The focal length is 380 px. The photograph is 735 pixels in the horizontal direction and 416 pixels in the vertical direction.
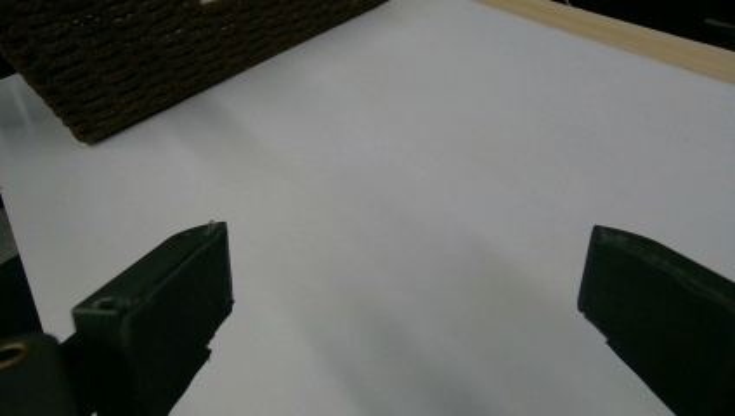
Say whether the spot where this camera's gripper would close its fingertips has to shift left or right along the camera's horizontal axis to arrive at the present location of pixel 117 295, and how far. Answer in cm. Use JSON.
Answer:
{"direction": "left", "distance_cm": 4.9}

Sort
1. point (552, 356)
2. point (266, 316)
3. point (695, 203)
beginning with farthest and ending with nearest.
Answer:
point (695, 203)
point (266, 316)
point (552, 356)

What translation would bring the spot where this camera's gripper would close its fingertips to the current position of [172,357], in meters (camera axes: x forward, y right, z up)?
(-0.046, -0.043, -0.020)

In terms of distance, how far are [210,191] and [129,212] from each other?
63 millimetres

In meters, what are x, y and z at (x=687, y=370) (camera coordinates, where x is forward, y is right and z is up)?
(0.066, 0.057, -0.029)

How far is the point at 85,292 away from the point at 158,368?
24.0 centimetres

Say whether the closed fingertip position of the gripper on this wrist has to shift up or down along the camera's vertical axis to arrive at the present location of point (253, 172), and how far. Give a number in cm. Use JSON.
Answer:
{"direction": "up", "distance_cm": 3.5}

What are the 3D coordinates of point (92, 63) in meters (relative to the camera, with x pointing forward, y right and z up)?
(0.307, -0.225, 0.119)

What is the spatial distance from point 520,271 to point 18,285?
33.7 centimetres

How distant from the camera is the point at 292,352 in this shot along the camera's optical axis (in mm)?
211

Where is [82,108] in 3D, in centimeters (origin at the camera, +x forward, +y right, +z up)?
(31.9, -24.3, 8.5)

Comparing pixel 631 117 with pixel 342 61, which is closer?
pixel 631 117

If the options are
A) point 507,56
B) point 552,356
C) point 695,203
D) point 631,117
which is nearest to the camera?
point 552,356

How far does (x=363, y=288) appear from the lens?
0.231 meters

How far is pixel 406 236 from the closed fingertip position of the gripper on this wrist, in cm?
14.1

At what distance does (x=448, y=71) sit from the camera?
14.32 inches

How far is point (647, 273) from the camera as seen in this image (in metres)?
0.072

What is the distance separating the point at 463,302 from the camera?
220 millimetres

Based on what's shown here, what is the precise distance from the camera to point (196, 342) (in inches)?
2.88

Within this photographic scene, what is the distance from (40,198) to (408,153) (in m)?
0.304

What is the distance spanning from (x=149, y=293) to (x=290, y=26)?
40.1 cm

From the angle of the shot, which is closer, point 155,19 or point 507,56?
point 155,19

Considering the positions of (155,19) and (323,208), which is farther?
(155,19)

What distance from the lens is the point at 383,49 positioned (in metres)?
0.401

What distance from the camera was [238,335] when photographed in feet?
0.721

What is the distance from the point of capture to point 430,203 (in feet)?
0.874

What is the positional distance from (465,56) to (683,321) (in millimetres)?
359
